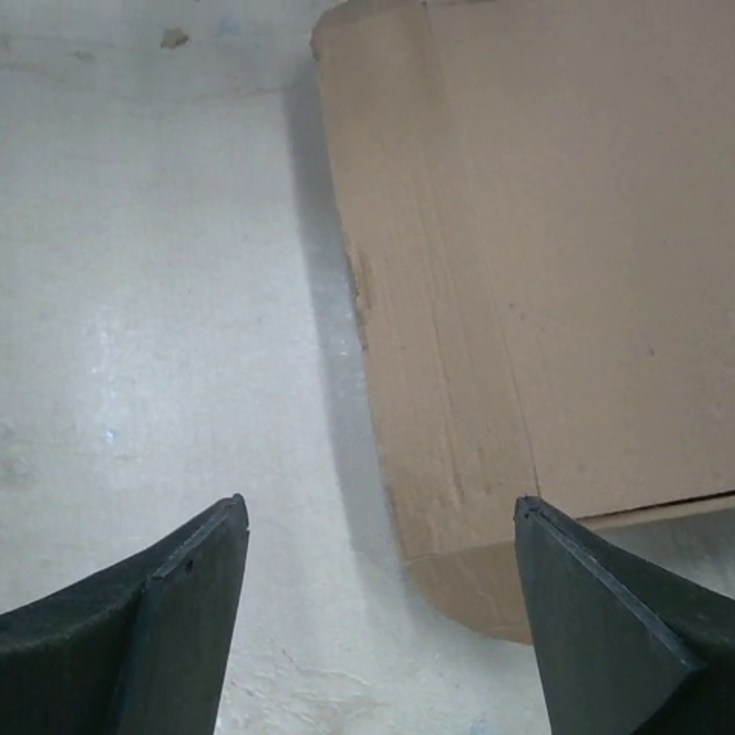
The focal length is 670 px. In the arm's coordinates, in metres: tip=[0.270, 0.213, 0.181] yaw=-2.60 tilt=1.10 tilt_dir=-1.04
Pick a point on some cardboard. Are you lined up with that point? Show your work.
Cardboard: pixel (656, 352)
Spot straight below the gripper: (378, 536)
Error right in the picture ≈ 0.113 m
Error up in the picture ≈ 0.069 m
Picture right, in the arm's axes = (cos(yaw), sin(yaw)) = (cos(-2.60), sin(-2.60)) = (-0.857, -0.516)
Picture up, in the arm's axes = (-sin(yaw), cos(yaw)) = (0.516, -0.857)
Move = error right · picture right + error up · picture up = 0.113 · (-0.857, -0.516) + 0.069 · (0.516, -0.857) = (-0.061, -0.117) m
Goal = tip + move = (0.270, 0.213) + (-0.061, -0.117) = (0.209, 0.096) m
Distance to move = √((-0.061)² + (-0.117)²) = 0.132 m
Lined up (within 0.02 m)? 0.132 ≥ 0.02, so no
